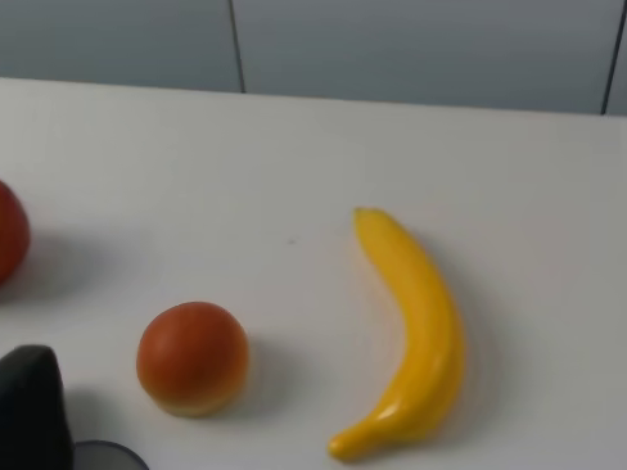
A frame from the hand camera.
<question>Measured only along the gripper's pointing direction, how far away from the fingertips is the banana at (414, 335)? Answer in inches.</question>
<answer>12.0 in.</answer>
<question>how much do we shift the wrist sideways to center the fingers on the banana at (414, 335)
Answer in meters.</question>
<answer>Right 0.042 m.</answer>
